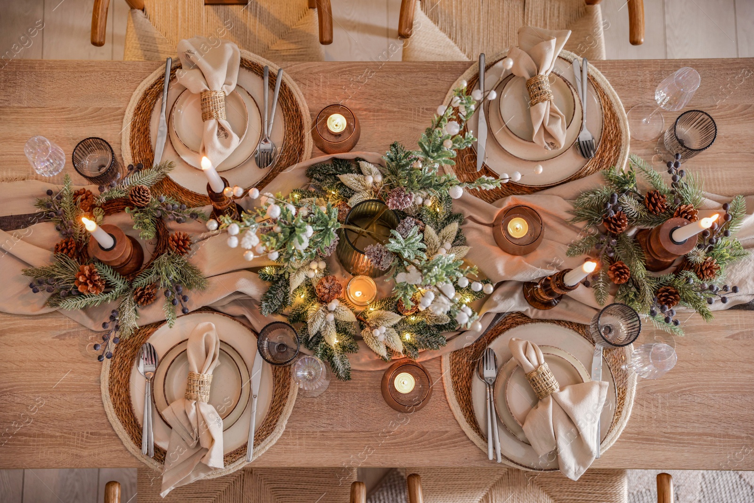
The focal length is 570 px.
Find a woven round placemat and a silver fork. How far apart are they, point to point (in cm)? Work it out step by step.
Woven round placemat: at (134, 429), depth ≈ 108.3 cm
Silver fork: at (148, 374), depth ≈ 108.6 cm
Difference across the image ≈ 10.7 cm
Depth difference = 108.6 - 108.3 = 0.3 cm
Total distance = √(difference across the image² + depth difference²) = √(10.7² + 0.3²) = 10.7 cm
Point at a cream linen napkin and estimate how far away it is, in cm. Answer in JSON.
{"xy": [194, 420], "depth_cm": 104.5}
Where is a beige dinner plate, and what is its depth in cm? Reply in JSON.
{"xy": [220, 386], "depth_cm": 109.5}
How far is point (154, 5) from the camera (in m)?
1.446
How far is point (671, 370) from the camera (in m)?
1.110
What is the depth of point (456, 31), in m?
1.489
